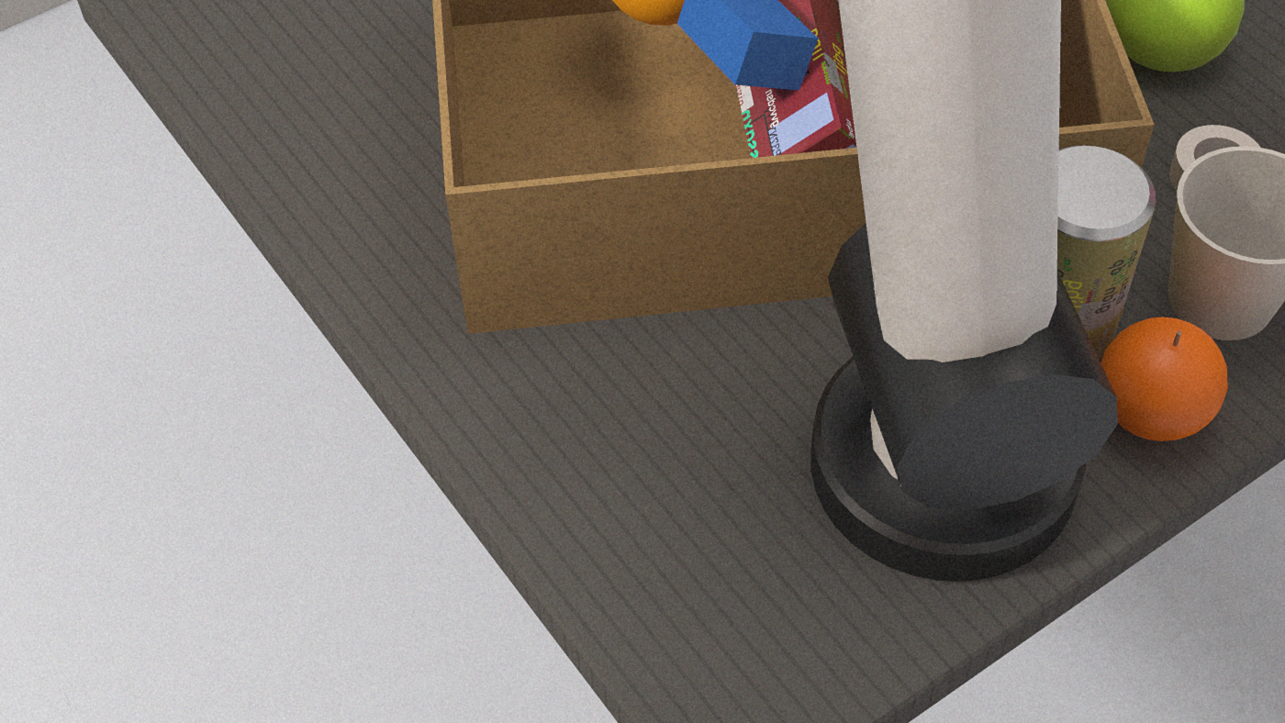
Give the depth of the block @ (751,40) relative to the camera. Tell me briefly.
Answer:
Depth: 97.9 centimetres.
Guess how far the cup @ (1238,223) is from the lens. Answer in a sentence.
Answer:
The cup @ (1238,223) sits about 103.4 centimetres away.
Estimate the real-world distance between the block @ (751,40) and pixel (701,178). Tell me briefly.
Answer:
Around 8.6 centimetres, point to point.
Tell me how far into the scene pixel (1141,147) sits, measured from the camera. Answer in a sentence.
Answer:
I'd estimate 97.5 centimetres.
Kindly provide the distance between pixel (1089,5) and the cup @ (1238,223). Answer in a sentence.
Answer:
It's about 15.2 centimetres.
